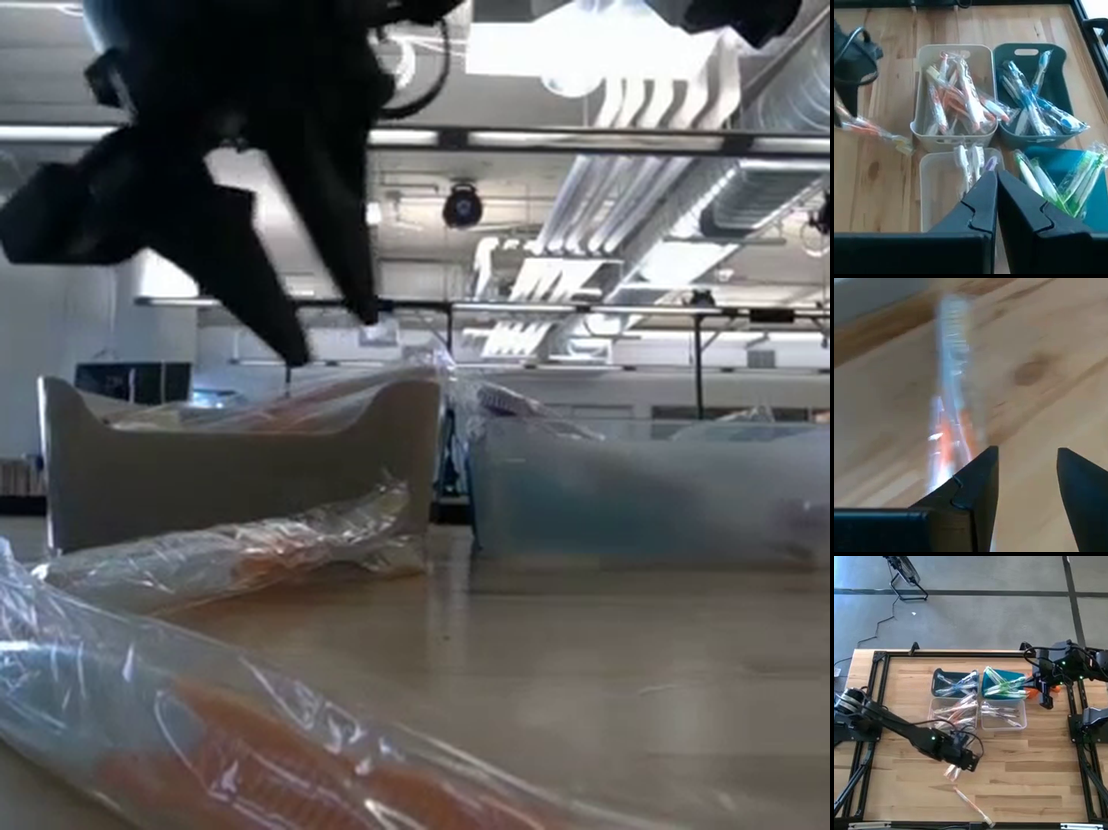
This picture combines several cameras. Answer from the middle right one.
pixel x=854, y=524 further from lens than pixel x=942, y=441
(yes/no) no
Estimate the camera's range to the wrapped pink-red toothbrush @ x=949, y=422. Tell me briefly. Close to 17.4 cm.
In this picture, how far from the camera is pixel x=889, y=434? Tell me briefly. 16.7 cm or so.
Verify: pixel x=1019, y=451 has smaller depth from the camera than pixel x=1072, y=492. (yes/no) no
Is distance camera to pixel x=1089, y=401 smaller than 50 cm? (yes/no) yes
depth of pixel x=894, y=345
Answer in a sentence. Pixel x=894, y=345 sits about 16.4 cm away.
